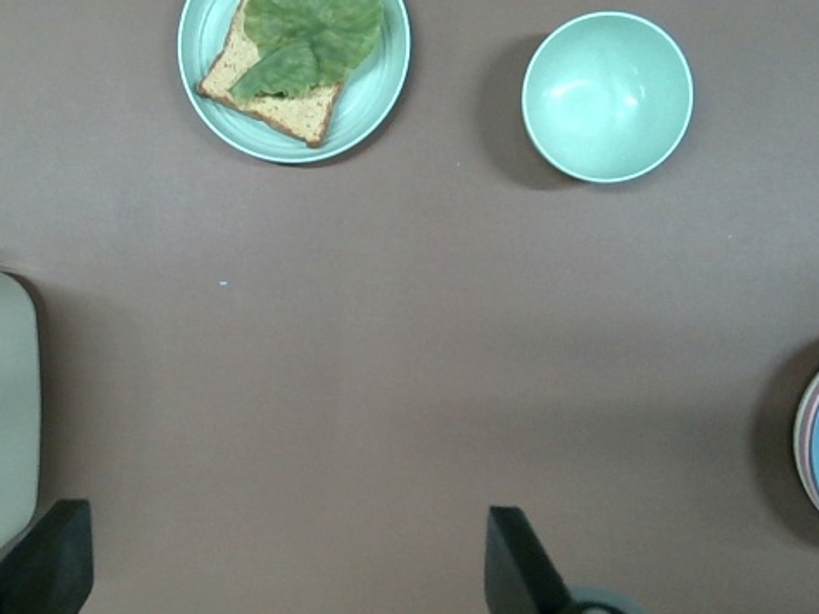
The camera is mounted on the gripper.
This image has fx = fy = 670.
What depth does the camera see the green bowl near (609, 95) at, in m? approx. 0.577 meters
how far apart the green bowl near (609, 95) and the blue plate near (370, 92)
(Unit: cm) approx. 20.7 centimeters
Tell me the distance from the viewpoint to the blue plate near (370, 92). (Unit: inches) approx. 23.1 inches
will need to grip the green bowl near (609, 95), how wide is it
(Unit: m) approx. 0.137 meters
